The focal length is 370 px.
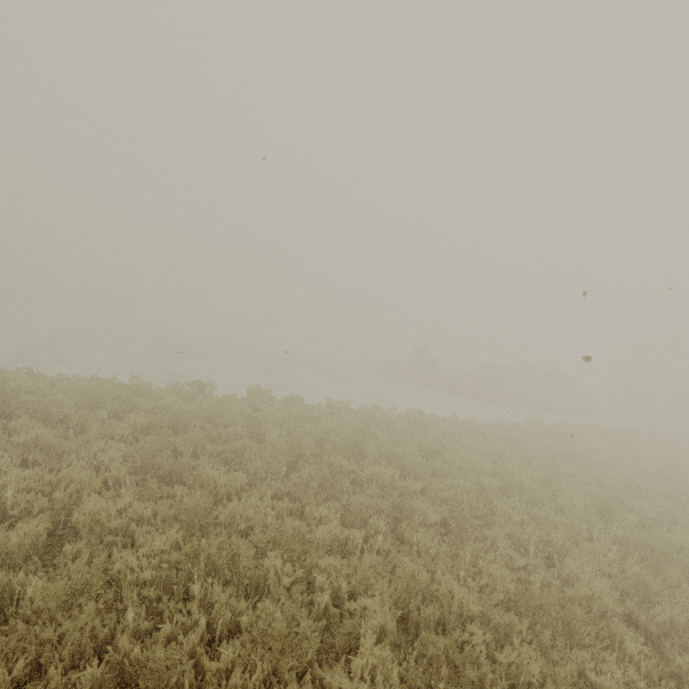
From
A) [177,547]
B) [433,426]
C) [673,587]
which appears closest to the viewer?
[177,547]

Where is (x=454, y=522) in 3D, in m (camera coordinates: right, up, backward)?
(2.00, -3.24, -6.62)

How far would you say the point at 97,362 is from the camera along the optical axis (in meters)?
15.9

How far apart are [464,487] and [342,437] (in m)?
3.69

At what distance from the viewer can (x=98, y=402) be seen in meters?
9.64

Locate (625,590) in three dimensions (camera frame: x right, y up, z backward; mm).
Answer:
(4334, -3792, -5579)

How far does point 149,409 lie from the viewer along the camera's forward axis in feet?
31.7

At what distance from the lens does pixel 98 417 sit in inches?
344

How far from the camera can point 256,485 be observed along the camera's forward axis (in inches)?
271

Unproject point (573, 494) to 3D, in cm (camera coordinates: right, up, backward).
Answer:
(565, -371, -895)

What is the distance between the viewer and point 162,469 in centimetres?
650

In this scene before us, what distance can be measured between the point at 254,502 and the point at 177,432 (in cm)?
397

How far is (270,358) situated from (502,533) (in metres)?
22.3

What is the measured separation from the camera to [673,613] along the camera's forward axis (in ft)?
16.4

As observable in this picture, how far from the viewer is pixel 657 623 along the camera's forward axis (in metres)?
5.07

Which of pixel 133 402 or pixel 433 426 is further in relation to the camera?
pixel 433 426

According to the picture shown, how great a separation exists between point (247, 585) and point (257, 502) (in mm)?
1554

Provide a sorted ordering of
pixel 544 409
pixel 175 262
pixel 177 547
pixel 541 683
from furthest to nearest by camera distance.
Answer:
pixel 175 262
pixel 544 409
pixel 177 547
pixel 541 683

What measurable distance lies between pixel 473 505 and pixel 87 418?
8528 millimetres

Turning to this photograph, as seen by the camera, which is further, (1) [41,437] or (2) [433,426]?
(2) [433,426]

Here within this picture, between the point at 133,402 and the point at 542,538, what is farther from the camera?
the point at 133,402
